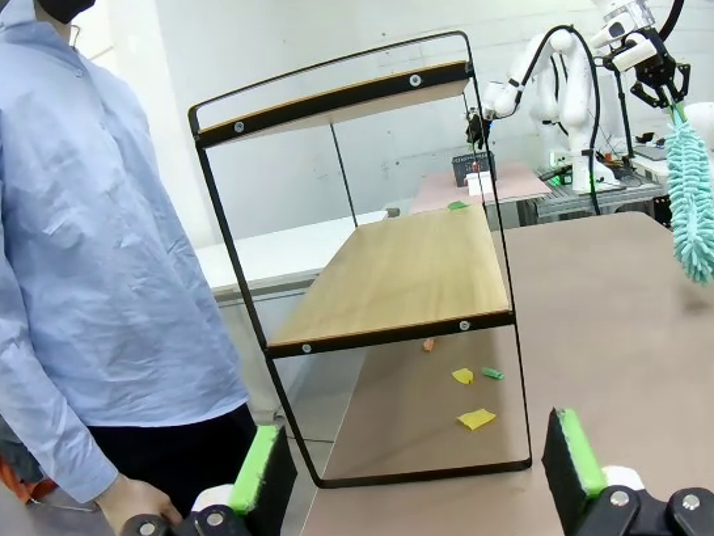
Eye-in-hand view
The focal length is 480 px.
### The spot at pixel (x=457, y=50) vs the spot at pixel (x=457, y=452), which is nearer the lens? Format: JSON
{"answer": "spot at pixel (x=457, y=452)"}

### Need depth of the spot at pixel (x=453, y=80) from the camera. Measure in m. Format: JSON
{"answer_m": 0.290}

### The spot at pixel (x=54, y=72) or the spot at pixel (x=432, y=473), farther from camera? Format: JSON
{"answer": "spot at pixel (x=54, y=72)"}

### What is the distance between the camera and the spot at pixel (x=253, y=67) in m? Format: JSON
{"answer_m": 2.697}

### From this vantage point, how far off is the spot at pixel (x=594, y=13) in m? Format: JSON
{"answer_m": 2.955}

